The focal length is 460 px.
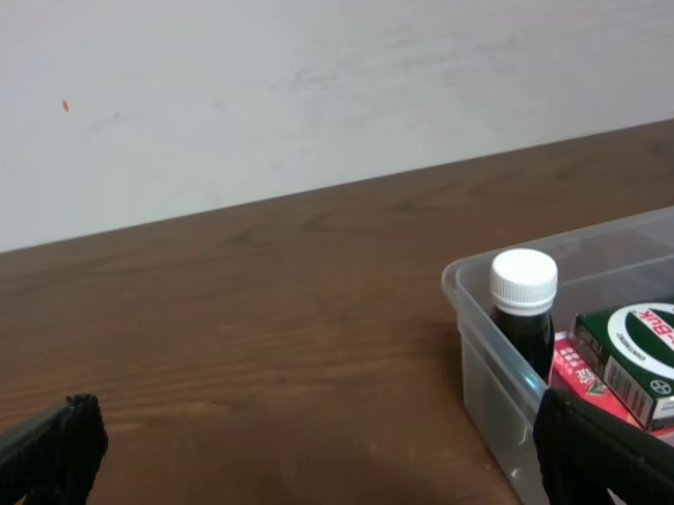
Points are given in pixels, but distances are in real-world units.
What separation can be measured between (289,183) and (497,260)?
413mm

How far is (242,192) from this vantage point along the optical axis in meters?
0.597

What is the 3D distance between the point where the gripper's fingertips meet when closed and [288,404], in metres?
0.228

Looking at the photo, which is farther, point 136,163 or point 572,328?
point 136,163

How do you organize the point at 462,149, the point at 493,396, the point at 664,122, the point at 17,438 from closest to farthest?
the point at 17,438 < the point at 493,396 < the point at 462,149 < the point at 664,122

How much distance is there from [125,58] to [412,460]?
1.620 feet

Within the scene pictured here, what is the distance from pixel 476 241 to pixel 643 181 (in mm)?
222

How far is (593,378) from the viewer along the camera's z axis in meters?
0.253

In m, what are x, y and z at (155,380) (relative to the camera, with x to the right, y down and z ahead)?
(-0.141, 0.099, 0.343)

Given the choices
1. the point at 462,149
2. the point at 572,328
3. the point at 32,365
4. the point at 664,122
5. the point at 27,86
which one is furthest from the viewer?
the point at 664,122

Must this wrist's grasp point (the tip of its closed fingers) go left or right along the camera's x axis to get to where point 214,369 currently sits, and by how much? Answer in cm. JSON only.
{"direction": "left", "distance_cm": 8.8}

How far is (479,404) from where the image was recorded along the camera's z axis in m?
0.266

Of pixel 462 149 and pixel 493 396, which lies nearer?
pixel 493 396

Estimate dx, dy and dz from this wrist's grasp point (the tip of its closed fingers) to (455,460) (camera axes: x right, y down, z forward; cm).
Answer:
(7.4, 8.5, 16.9)

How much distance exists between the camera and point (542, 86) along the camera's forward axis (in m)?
0.608

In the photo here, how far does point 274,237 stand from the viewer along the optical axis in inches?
20.34

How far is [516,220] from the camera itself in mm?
487

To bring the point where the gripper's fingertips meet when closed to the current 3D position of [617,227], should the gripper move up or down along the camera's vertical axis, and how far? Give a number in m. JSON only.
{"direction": "up", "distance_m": 0.048}

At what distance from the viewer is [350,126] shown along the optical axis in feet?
1.912

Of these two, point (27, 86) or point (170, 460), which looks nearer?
point (170, 460)

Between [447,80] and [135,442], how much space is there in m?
0.521

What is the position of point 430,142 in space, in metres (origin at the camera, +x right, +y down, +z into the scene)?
(0.123, -0.146, 0.615)

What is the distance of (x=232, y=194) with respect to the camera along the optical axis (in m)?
0.595

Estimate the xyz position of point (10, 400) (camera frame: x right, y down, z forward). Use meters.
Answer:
(-0.257, 0.117, 0.340)

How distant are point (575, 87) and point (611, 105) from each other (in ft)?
0.221

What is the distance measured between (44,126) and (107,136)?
2.77 inches

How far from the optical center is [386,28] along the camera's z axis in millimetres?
534
